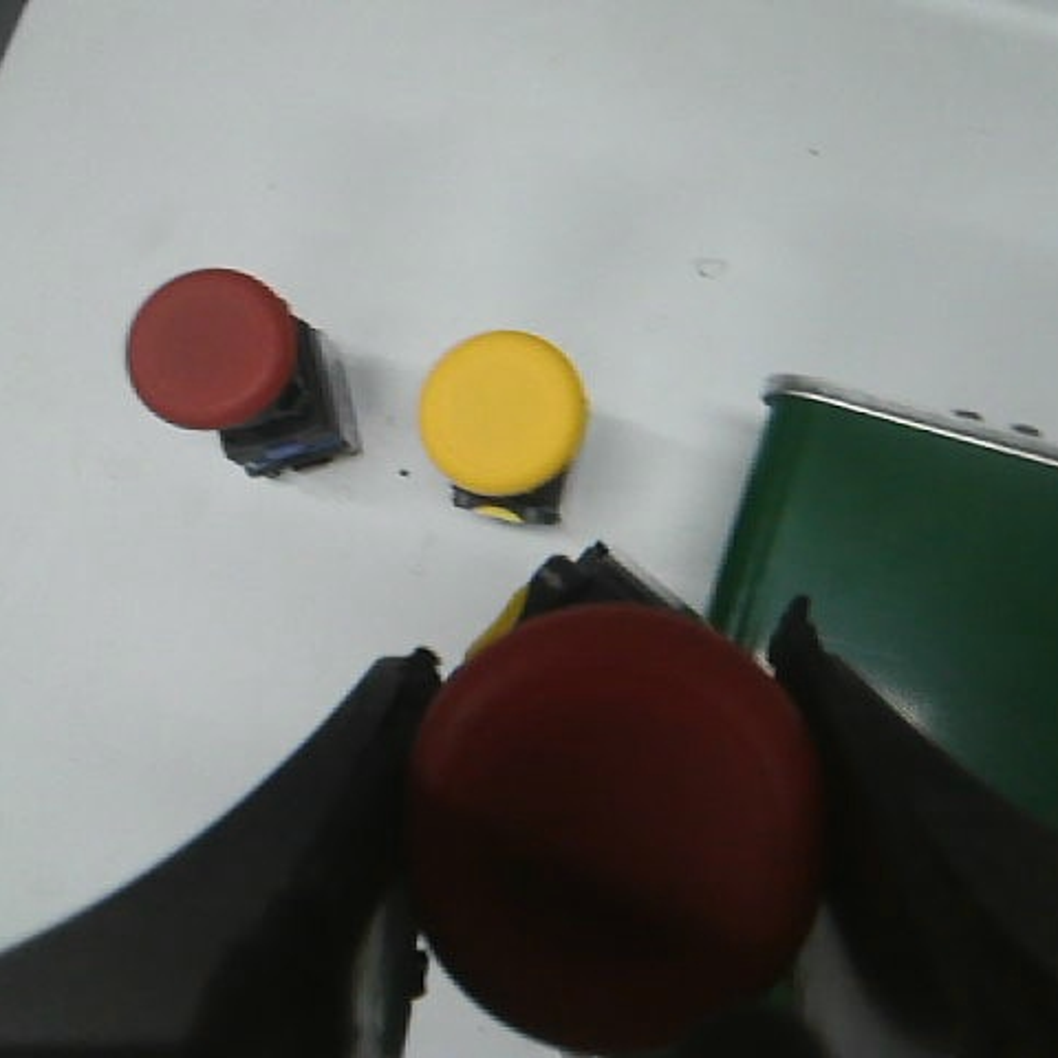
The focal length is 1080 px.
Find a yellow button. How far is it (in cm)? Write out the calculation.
Position in the image: (501, 397)
Edges: (419, 413), (587, 413)
Size in the image = 587 - 419 = 168 px
Real size ≈ 3.8 cm
Distance = focal length × real size / size in the image = 1080 × 3.8 / 168 = 24.4 cm
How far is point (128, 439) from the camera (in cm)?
32.1
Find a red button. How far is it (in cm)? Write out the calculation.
Position in the image: (212, 342)
Edges: (128, 349), (296, 349)
Size in the image = 296 - 128 = 168 px
Real size ≈ 3.8 cm
Distance = focal length × real size / size in the image = 1080 × 3.8 / 168 = 24.4 cm
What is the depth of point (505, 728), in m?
0.10
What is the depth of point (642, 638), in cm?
10.2
